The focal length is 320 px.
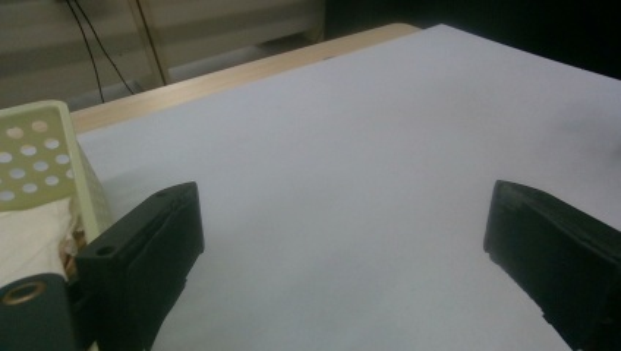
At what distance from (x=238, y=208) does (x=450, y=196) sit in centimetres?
18.2

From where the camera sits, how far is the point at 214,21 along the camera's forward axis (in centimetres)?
141.0

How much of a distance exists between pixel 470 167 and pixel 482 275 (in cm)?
11.9

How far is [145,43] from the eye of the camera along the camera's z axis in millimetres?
1265

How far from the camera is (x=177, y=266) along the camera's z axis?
0.080 metres

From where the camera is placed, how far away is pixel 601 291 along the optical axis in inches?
2.37

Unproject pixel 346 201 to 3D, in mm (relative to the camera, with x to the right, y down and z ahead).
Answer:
(31, 22, 269)

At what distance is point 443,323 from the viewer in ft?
0.641

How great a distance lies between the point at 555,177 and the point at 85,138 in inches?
18.43

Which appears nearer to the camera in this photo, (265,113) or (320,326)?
(320,326)

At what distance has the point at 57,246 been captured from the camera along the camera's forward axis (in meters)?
0.207

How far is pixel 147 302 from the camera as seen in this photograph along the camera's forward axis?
0.217ft

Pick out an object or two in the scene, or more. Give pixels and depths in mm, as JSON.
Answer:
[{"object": "cloth", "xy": [28, 234], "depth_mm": 224}, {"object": "basket", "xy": [37, 154], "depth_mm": 241}]

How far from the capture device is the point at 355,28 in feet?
4.754

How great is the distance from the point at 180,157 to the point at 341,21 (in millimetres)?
1408

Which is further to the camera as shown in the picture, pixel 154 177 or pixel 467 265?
pixel 154 177

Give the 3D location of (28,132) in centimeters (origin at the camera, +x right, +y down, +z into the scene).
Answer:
(-20.7, -3.1, 23.1)

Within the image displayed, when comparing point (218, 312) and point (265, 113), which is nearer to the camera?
point (218, 312)
